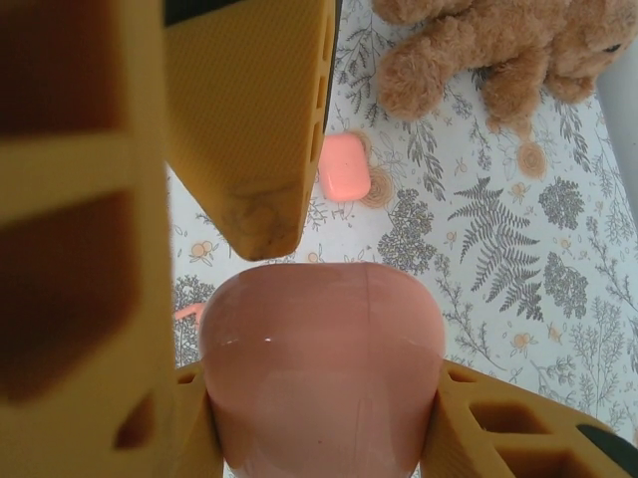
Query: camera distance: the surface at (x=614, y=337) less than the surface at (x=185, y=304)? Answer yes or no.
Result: No
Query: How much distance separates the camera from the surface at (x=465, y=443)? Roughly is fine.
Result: Roughly 6 centimeters from the viewpoint.
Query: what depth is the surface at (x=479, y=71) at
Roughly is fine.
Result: Estimated at 42 centimeters.
